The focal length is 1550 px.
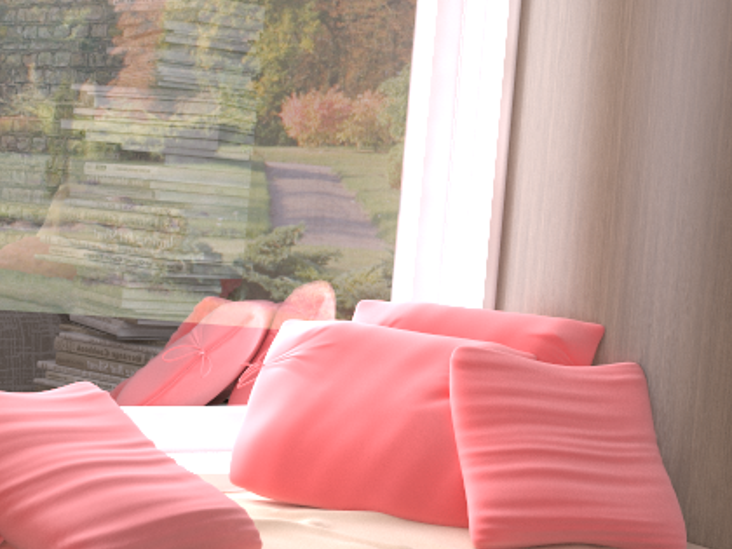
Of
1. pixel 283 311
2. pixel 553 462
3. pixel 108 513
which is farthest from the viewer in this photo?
pixel 283 311

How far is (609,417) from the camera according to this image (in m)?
2.40

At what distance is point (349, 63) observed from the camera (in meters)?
2.71

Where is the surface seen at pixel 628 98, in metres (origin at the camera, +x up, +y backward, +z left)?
(0.29, -2.56, -0.43)

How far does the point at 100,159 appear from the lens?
7.97ft

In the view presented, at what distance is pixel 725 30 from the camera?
241 cm

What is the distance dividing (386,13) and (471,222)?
41 cm

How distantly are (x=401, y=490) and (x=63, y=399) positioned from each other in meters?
0.53

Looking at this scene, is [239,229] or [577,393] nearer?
[577,393]

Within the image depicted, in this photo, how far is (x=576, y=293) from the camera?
2642 millimetres

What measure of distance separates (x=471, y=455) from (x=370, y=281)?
56cm

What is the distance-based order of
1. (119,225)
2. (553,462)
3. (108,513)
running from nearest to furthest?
(108,513)
(553,462)
(119,225)

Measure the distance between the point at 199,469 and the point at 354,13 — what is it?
84cm

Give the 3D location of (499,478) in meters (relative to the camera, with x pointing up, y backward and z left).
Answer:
(-0.29, -2.26, -0.19)

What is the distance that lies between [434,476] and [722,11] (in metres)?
0.85

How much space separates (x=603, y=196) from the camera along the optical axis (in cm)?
260

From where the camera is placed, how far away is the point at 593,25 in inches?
104

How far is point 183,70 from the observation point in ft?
8.22

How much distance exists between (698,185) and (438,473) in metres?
0.61

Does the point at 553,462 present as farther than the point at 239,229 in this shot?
No

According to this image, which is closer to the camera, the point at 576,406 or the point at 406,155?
the point at 576,406

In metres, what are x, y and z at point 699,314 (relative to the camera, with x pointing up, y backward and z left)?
(-0.06, -2.43, -0.52)

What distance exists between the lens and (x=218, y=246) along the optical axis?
2576mm
